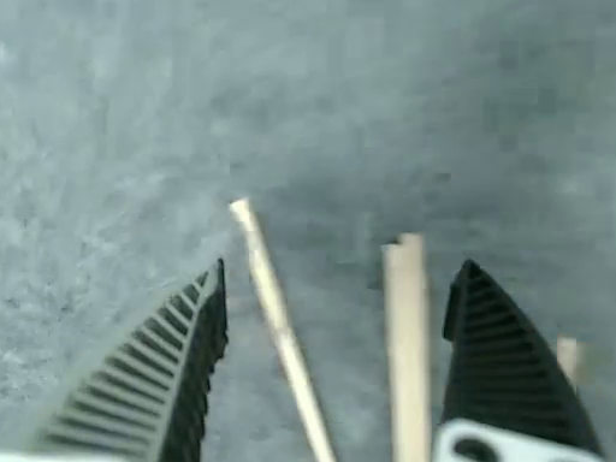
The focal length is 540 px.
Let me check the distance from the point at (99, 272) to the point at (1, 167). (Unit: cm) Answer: ~4.2 cm
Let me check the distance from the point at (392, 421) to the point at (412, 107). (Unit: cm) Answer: ~10.4 cm
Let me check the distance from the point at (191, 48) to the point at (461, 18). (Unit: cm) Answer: ~8.1 cm
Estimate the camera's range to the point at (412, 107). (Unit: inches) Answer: ~6.6 in
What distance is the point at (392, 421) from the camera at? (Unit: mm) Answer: ~187 mm
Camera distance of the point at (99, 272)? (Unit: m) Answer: ~0.167 m
